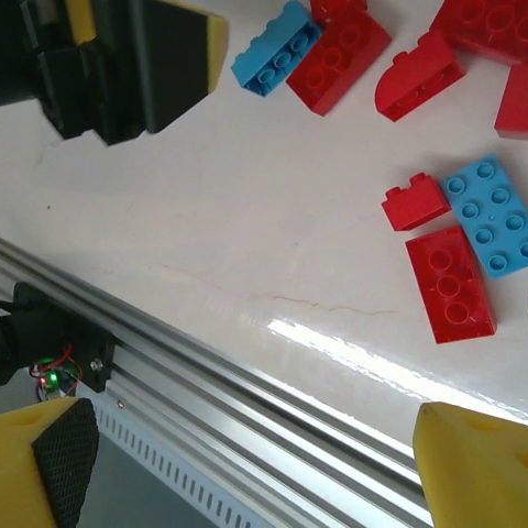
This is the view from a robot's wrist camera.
The gripper needs to line up with the blue lego @ (497,215); what side-to-side move does that take in mm? Reply in plain English. -> Laterally, the blue lego @ (497,215) lies away from the gripper tips by 133 millimetres to the right.
Is the red lego @ (450,284) sitting left or right of the fingertips? Reply in plain English. -> Relative to the gripper, the red lego @ (450,284) is on the right.
